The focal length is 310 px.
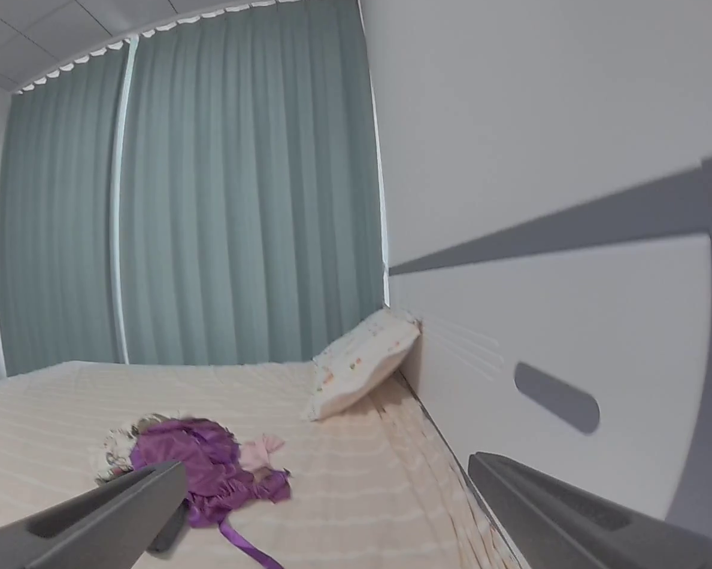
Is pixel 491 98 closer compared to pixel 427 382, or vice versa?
pixel 491 98

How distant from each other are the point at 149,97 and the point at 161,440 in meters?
2.390

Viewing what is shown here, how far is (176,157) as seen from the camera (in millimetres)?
1790

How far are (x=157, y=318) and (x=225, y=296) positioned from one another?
1.718ft

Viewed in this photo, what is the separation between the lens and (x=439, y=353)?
0.718 meters

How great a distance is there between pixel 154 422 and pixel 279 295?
4.273 ft

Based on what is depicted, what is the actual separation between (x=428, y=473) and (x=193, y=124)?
2.276m

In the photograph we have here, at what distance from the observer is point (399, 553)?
361 mm

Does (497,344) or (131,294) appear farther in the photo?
(131,294)

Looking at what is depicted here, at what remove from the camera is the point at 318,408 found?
856 mm

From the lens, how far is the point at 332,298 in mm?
1893

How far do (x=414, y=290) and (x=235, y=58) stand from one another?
2.069 metres

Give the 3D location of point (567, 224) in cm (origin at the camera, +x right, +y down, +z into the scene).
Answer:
(21.5, -6.3, 28.3)

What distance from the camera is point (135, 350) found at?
1.785 meters

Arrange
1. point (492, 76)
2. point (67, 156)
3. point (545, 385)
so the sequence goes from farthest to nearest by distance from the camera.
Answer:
1. point (67, 156)
2. point (492, 76)
3. point (545, 385)

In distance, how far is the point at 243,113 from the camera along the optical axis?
1.811 metres

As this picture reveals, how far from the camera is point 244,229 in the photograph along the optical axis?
5.968ft

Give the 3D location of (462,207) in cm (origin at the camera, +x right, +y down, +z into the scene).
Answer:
(20.6, -14.8, 58.4)

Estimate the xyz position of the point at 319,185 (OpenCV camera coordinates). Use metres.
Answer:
(-0.216, -0.610, 1.859)

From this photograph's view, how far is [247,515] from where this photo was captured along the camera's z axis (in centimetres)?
43.1

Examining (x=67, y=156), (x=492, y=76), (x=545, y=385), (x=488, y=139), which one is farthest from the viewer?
(x=67, y=156)

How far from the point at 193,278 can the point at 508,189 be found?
1.868 m

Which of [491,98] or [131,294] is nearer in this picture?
[491,98]
